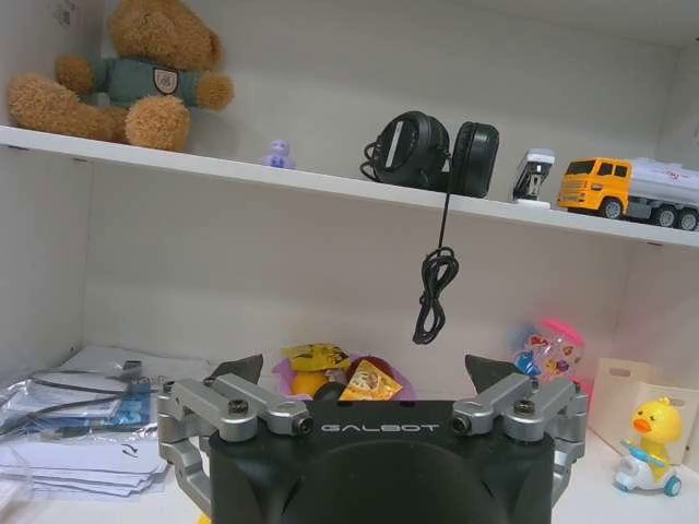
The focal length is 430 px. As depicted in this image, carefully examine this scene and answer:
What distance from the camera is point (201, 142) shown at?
688 mm

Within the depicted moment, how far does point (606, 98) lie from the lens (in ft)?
2.46

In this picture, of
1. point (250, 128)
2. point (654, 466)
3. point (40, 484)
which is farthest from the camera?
point (250, 128)

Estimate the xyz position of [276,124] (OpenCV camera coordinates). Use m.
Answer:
(-0.109, -0.229, 0.695)

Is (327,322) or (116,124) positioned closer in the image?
(116,124)

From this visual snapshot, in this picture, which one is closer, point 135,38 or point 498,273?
point 135,38

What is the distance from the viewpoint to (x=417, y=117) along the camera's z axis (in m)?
0.51

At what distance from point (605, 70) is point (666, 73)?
11.9 cm

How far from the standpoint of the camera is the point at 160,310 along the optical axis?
72.1cm

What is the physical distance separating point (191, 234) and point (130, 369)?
229 mm

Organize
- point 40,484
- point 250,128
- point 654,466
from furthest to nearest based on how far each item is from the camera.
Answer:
point 250,128 > point 654,466 > point 40,484

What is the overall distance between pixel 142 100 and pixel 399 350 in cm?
55.5

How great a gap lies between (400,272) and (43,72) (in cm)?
57.7

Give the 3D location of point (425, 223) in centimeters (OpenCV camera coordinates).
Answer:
(14.0, -7.3, 74.0)

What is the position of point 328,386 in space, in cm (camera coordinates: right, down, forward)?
(-2.2, 17.2, 60.7)

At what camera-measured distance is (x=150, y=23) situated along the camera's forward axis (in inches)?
21.76

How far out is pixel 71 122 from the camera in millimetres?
491

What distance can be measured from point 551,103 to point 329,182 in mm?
492

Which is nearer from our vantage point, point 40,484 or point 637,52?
point 40,484

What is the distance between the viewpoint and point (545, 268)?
30.50 inches

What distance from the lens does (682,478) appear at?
23.81 inches

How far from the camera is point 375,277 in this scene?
2.451 feet

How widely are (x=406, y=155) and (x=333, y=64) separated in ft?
0.91
